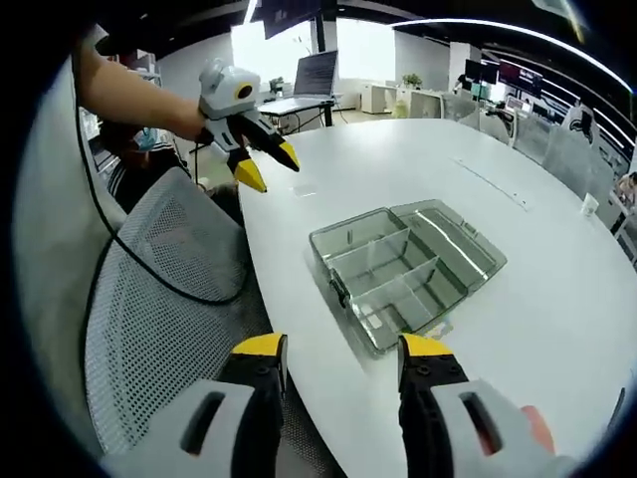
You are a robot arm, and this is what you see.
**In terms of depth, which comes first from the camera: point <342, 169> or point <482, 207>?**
Point <482, 207>.

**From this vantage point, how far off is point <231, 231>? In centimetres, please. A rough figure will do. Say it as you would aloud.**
Thirty-two centimetres.

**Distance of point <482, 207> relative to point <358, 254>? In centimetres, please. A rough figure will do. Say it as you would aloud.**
Thirty-one centimetres.

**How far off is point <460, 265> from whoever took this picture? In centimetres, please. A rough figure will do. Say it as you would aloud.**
Twenty-four centimetres.

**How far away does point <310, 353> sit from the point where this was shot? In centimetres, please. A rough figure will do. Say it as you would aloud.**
Twenty centimetres.

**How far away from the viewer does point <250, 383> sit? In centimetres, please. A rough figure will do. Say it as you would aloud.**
Six centimetres.

